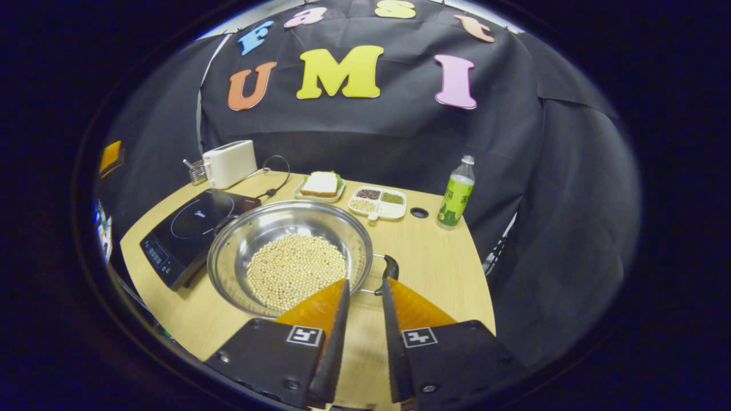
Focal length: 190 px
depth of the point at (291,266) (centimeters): 28.6
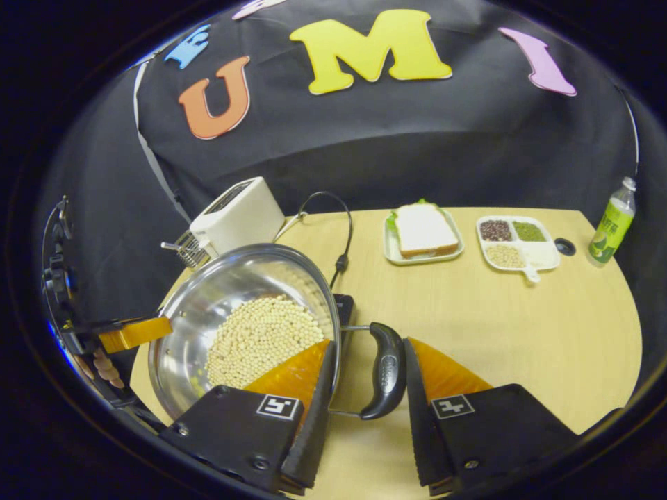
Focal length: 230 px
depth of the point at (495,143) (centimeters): 39.4
